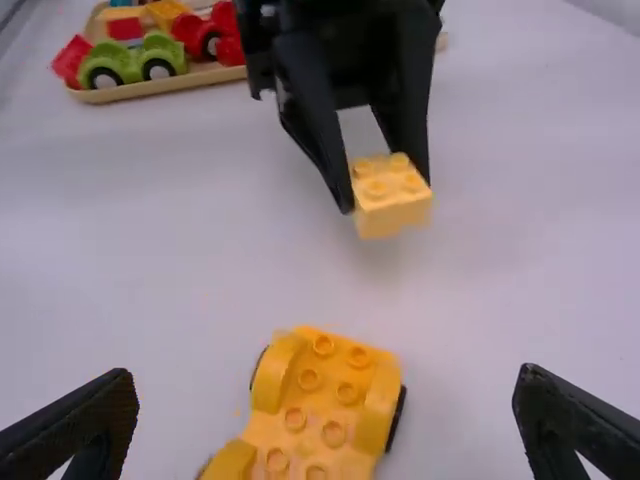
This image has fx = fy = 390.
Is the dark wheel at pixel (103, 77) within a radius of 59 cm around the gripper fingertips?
Yep
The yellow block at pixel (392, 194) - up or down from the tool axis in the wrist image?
up
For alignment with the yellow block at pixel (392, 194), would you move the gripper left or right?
right
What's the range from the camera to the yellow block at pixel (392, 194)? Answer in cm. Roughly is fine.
17
